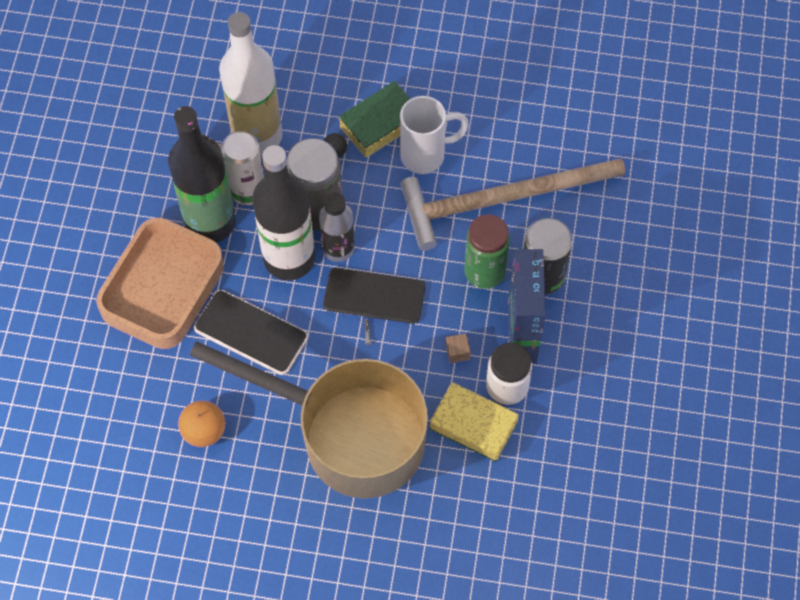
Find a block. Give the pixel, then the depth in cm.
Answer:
(458, 348), 234.4 cm

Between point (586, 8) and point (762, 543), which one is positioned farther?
point (586, 8)

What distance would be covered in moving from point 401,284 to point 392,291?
1.7cm

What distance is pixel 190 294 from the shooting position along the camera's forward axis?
241.0 cm

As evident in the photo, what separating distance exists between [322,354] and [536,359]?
0.304 metres

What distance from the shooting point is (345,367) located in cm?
227.4

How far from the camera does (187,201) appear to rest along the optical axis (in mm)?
2335

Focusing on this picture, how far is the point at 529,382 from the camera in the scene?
7.589ft

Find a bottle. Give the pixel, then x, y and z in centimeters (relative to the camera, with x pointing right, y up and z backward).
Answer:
(200, 179), at (-27.3, 16.5, -227.6)

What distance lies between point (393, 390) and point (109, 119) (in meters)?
0.626

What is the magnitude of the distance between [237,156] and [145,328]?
281 mm

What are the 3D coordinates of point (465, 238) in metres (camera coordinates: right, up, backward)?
(0.096, 0.090, -2.449)

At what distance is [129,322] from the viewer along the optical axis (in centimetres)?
235.5

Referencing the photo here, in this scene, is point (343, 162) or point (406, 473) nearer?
point (406, 473)

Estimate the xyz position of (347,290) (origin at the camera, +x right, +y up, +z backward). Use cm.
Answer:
(-7.6, 1.4, -240.6)

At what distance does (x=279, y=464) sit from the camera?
2305 millimetres

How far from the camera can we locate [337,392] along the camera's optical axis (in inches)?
91.95

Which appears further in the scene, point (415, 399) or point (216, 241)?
point (216, 241)

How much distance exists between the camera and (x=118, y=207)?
247.3 centimetres
